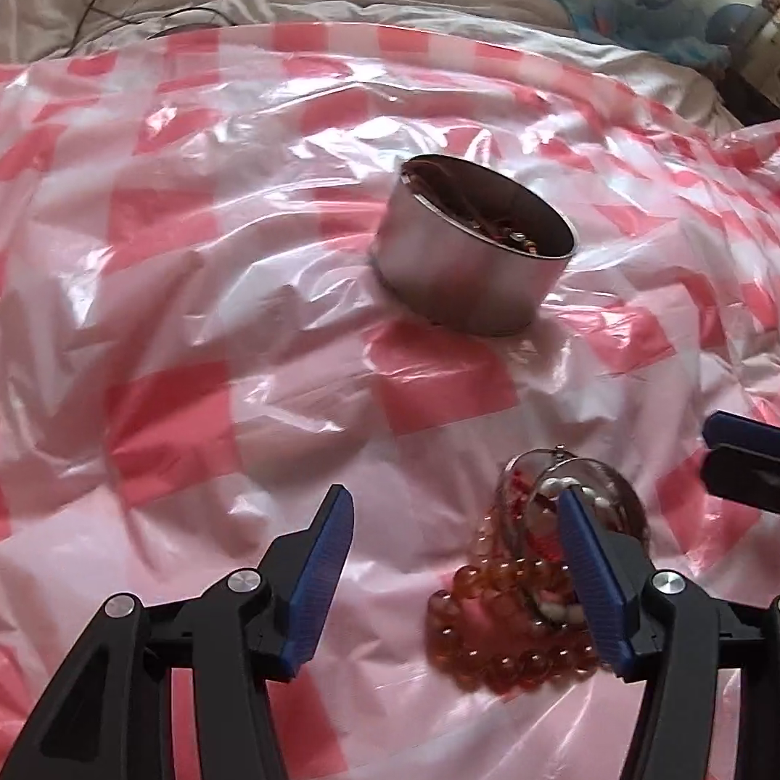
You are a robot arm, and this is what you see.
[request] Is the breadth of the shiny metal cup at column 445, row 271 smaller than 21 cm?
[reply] Yep
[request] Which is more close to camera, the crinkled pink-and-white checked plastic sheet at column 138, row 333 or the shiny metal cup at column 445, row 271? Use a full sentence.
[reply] Between the shiny metal cup at column 445, row 271 and the crinkled pink-and-white checked plastic sheet at column 138, row 333, the nearer to the camera turns out to be the crinkled pink-and-white checked plastic sheet.
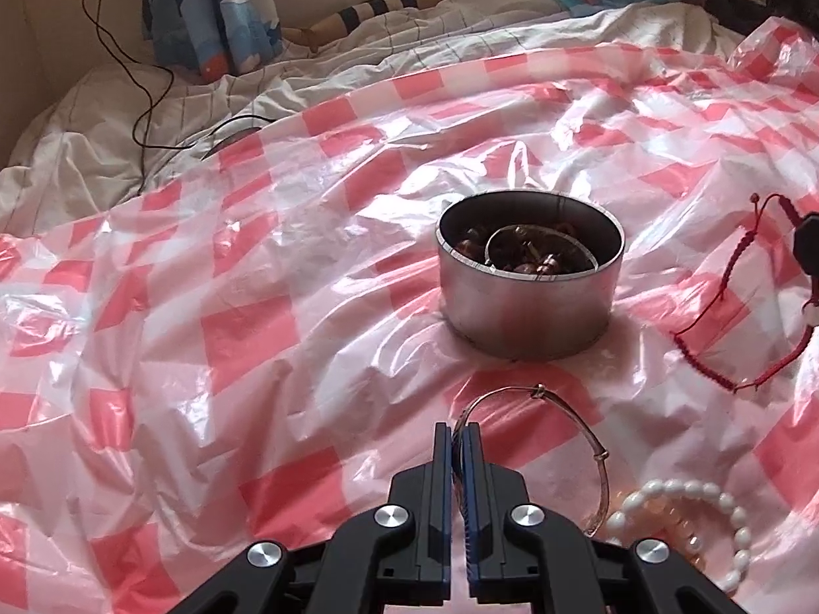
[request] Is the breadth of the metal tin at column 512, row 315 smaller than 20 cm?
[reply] Yep
